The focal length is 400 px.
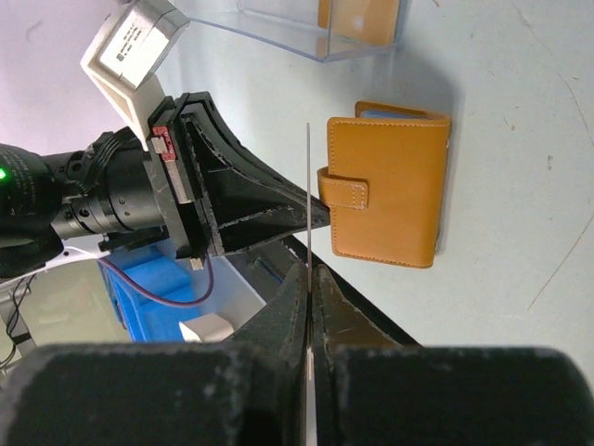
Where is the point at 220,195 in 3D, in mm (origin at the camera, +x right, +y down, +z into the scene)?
(-50, -18, 264)

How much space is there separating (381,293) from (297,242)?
0.389 ft

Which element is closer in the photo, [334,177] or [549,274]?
[549,274]

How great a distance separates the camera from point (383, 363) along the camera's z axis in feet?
0.108

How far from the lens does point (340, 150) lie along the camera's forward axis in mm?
265

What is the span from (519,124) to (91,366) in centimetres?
23.2

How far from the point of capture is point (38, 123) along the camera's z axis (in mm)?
688

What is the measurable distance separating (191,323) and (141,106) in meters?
0.537

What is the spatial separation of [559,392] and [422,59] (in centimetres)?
24.8

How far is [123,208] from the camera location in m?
0.252

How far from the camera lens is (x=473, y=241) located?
255 mm

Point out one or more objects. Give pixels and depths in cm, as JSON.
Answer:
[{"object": "card holder", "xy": [393, 186], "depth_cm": 26.4}]

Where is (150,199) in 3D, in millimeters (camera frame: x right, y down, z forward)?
(-90, -15, 251)

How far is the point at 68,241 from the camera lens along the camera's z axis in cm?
45.1

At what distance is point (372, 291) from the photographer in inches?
13.98

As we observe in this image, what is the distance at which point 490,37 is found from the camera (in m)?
0.207

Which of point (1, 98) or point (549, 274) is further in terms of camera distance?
point (1, 98)

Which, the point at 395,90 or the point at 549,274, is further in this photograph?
the point at 395,90
